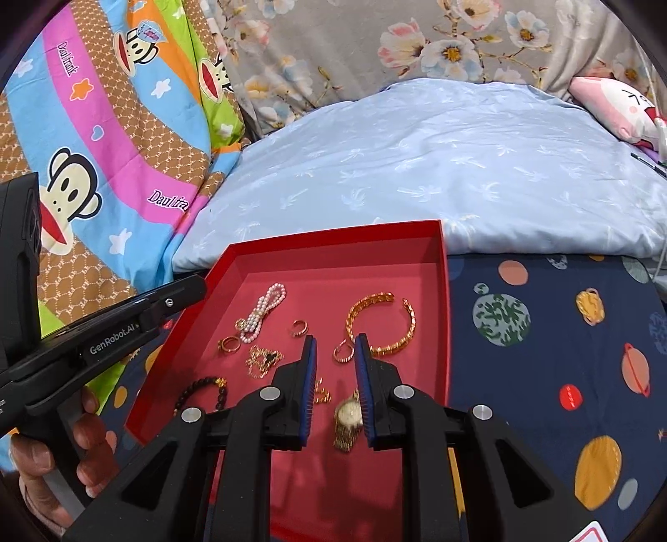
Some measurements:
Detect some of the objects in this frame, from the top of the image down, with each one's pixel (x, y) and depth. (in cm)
- gold bracelet: [363, 303], 22.5 cm
- pearl bracelet: [249, 328], 24.4 cm
- black bead bracelet: [221, 382], 20.9 cm
- gold earring: [322, 395], 18.1 cm
- gold watch: [348, 416], 15.1 cm
- red tray: [320, 493], 12.7 cm

